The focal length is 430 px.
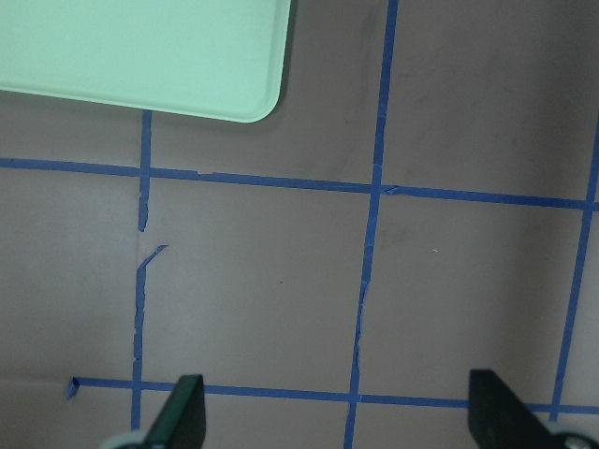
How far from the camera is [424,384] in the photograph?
498 mm

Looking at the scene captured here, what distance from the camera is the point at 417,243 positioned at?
477 mm

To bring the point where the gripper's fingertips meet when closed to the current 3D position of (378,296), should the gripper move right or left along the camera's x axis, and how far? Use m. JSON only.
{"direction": "right", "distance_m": 0.074}

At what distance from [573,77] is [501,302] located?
10.03 inches

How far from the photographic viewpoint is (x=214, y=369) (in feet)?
1.601

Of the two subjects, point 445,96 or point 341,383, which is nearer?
point 445,96

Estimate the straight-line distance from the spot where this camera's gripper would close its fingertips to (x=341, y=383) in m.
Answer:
0.357

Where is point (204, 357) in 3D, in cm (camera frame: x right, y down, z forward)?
(-10.8, 14.7, 48.6)

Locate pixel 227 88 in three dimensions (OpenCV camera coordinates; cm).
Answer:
(-7.5, -14.2, 44.8)

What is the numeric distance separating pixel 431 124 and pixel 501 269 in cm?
17.9

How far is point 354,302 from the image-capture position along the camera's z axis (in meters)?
0.483

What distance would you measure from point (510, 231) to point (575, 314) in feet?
0.413

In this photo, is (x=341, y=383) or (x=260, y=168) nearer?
(x=260, y=168)

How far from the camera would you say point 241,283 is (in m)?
0.477

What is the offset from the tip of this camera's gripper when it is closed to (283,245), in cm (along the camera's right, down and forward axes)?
(-3.1, -3.7, 31.3)

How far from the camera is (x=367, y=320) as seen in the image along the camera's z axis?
0.486 m

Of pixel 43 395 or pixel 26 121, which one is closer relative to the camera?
pixel 26 121

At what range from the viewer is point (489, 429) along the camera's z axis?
12.9cm

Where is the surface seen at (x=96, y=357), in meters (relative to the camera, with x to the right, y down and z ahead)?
(-0.227, 0.146, 0.482)

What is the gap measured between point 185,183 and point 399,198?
22.9cm

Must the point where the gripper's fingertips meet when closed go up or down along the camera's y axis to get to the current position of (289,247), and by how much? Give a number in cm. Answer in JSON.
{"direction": "up", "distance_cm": 3.5}

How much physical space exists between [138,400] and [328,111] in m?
0.384

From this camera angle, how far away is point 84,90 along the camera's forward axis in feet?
1.457

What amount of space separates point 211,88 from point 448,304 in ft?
1.142

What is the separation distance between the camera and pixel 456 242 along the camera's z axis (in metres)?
0.478
